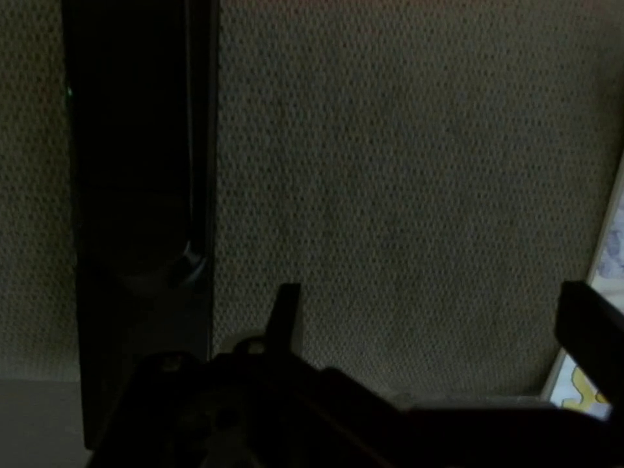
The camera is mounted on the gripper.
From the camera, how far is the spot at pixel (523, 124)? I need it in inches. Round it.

Around 8 in.

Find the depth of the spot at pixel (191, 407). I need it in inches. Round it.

Looks like 4 in.

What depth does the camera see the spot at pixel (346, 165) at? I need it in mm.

Estimated at 194 mm.

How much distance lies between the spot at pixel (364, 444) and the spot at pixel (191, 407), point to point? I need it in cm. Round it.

I get 4 cm.

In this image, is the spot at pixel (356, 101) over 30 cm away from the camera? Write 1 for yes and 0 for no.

0

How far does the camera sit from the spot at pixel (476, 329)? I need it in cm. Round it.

Close to 22 cm.

